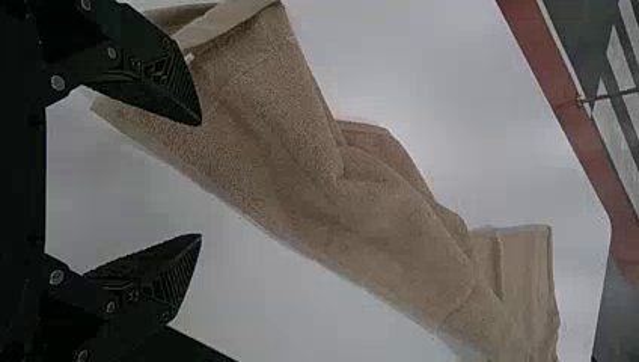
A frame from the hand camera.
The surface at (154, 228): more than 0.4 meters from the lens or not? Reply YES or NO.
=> NO
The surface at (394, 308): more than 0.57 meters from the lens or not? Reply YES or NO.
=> NO
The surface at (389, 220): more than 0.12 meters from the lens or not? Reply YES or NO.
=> YES
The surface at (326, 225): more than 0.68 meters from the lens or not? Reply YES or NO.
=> NO
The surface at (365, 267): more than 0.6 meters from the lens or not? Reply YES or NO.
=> NO
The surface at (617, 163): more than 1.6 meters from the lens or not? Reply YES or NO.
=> YES
